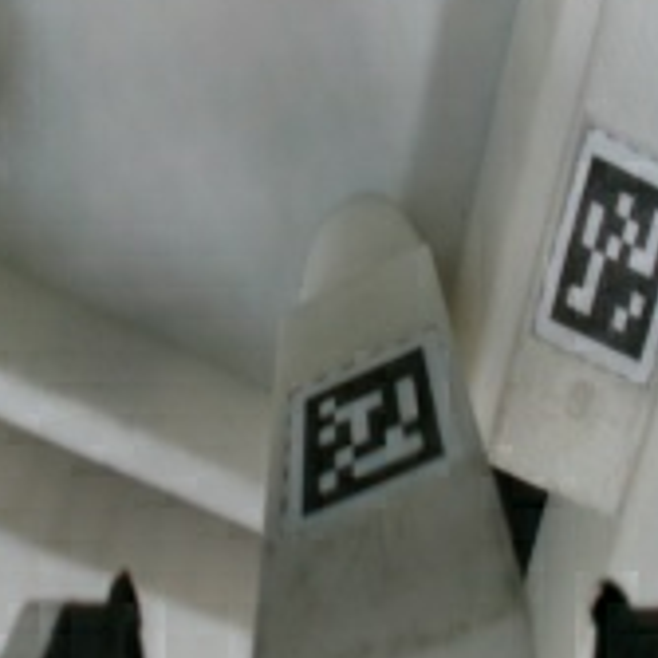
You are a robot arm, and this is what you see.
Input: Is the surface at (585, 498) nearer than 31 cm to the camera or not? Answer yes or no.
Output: Yes
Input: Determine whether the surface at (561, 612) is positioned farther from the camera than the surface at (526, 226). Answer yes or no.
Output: Yes
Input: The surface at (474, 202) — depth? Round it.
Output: About 15 cm
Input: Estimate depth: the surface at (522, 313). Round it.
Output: About 13 cm
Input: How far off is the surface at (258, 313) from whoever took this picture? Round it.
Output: About 15 cm
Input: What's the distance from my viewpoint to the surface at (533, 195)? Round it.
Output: About 12 cm
